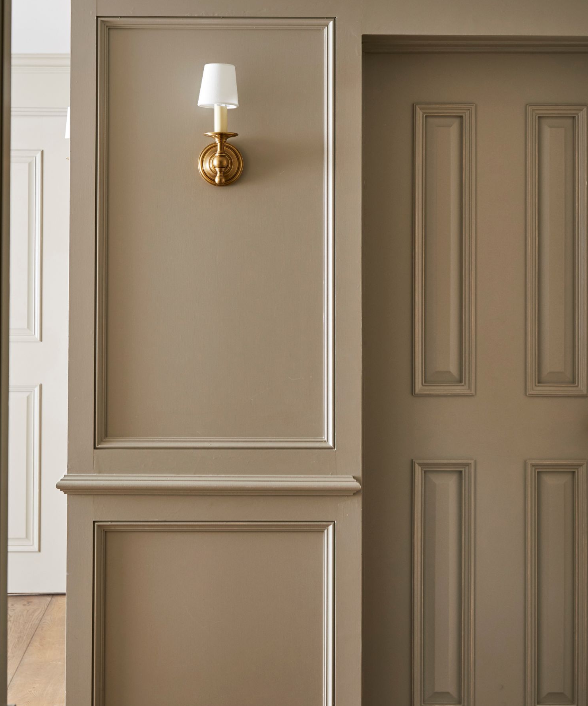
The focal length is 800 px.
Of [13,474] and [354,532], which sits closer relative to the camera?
[354,532]

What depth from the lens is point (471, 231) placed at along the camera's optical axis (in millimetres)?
2350

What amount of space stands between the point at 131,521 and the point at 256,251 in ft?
2.70

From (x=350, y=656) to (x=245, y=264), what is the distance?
1.13m

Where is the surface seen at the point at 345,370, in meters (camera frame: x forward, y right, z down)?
(2.20, 0.14, 0.05)

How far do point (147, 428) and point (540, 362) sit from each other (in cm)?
116

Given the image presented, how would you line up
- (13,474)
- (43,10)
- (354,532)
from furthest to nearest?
1. (13,474)
2. (43,10)
3. (354,532)

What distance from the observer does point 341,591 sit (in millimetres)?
2184

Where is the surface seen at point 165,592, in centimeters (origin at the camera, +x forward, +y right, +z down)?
(219, -36, 67)

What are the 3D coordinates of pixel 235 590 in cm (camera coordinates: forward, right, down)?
(220, -16, 67)

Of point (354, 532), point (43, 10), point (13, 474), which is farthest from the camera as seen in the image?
point (13, 474)

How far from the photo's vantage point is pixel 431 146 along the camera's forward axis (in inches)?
93.2

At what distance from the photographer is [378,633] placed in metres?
2.31

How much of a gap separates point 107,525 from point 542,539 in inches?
49.9

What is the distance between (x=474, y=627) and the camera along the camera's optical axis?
2.32 m

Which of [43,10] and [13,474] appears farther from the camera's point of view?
[13,474]

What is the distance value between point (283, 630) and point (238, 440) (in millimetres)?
546

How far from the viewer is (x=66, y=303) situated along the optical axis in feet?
13.4

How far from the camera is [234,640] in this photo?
2184 mm

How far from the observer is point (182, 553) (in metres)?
2.20

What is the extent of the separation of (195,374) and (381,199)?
2.46 feet

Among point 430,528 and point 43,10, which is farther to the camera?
point 43,10

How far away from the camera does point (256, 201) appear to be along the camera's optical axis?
2.23 meters
